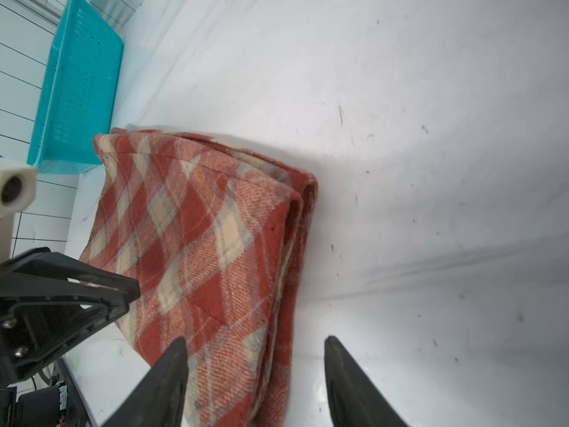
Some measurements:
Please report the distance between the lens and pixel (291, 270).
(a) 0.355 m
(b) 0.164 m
b

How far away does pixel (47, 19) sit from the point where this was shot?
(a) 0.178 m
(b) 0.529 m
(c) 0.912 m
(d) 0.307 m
b

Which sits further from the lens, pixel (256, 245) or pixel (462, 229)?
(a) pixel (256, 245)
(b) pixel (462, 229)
a

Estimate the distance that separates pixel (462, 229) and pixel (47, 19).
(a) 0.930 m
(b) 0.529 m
a

